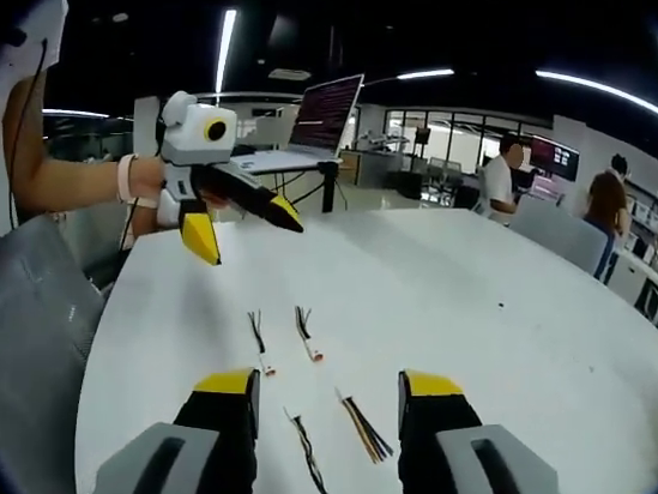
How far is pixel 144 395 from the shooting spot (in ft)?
0.54

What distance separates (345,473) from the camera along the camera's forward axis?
5.34 inches

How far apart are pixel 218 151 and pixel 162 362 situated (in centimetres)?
24.3

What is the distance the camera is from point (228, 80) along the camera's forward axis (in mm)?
4558

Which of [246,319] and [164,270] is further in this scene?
[164,270]

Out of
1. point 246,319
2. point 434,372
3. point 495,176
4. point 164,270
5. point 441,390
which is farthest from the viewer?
point 495,176

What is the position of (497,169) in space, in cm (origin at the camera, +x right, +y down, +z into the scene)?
(151.3, -71.9, 184.0)

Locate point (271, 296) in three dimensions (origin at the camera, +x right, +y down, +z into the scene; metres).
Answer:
(-0.080, 0.069, 0.342)

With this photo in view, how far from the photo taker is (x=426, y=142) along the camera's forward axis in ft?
15.61

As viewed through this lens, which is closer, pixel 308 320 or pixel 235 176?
pixel 235 176

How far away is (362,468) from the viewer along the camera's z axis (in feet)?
0.46

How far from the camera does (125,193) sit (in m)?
0.25

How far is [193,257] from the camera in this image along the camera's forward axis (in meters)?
0.43

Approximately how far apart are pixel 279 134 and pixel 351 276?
222.78 inches

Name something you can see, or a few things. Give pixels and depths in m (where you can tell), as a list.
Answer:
- grey chair [16,330]
- laptop [323,119]: 0.684 m
- cables [259,339]

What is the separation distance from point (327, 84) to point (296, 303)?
27.39 inches

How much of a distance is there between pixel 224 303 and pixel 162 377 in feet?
0.46

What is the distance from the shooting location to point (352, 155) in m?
5.05
